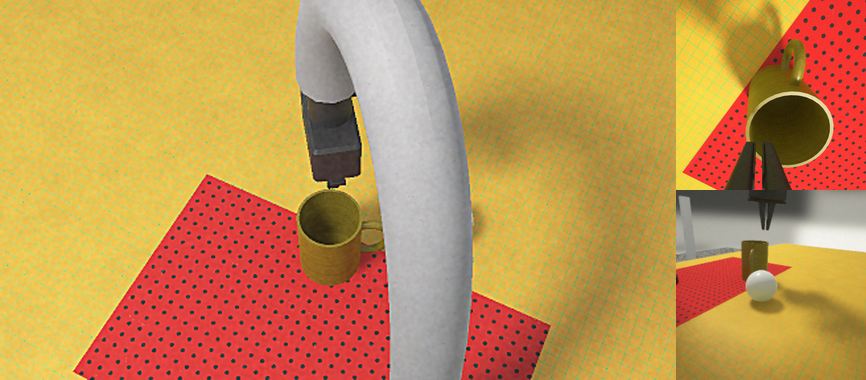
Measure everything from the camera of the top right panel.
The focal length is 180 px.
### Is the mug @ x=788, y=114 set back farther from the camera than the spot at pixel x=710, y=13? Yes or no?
yes

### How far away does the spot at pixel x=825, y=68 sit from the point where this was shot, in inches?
10 in from the camera.

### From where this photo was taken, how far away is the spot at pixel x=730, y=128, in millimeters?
The camera is 270 mm from the spot at pixel x=730, y=128.

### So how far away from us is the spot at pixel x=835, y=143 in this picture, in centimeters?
Its depth is about 29 cm.

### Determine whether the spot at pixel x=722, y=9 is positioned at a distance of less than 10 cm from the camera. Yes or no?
no

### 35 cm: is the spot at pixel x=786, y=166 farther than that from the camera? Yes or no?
no

